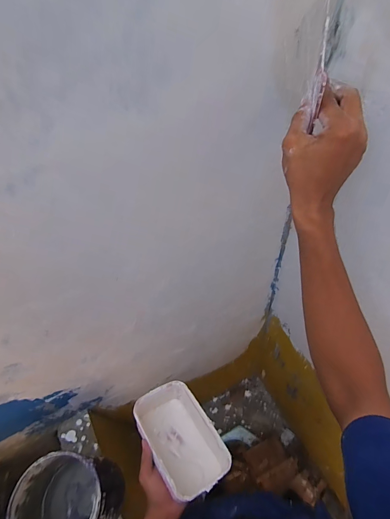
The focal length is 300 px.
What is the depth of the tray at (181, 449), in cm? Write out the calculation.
Endpoints: (153, 389), (208, 491)
True size ~ 21.5 cm
Size in pixels = sqrt((208 - 153)**2 + (491 - 389)**2) = 116 px
Distance = focal length * true size / size in pixels = 300 * 21.5 / 116 = 55.6 cm
